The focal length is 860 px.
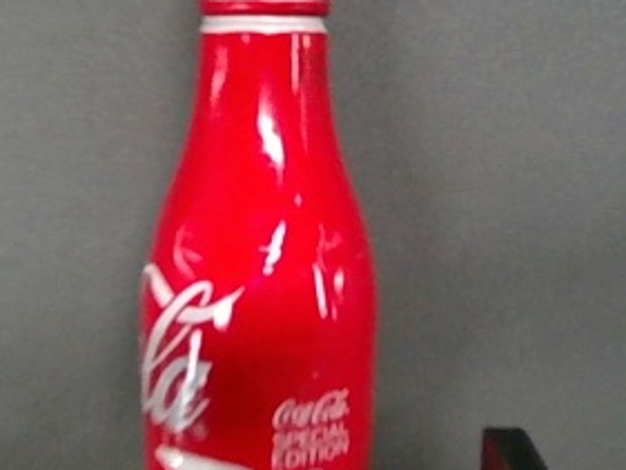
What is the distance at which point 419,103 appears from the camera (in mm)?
211

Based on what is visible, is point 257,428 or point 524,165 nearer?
point 257,428

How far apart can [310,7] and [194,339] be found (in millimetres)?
70

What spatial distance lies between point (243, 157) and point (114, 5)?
0.214 ft

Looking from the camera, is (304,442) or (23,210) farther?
(23,210)

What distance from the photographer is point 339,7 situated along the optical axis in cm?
20.6

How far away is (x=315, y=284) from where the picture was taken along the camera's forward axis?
6.50 inches

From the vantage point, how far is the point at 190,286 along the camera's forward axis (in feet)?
0.54

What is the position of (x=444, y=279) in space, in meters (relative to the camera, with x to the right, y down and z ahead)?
(0.032, 0.011, 0.218)

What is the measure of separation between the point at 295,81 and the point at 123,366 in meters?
0.09

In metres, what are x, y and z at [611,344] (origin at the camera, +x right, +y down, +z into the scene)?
(0.075, 0.027, 0.223)

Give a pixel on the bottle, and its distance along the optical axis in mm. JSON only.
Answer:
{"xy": [257, 350], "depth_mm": 161}

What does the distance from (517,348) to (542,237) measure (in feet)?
0.09

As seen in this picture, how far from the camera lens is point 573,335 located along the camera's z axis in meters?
0.22

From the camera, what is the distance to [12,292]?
214 mm

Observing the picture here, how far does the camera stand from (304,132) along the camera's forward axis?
17.1 cm

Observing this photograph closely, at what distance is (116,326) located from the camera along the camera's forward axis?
217 mm
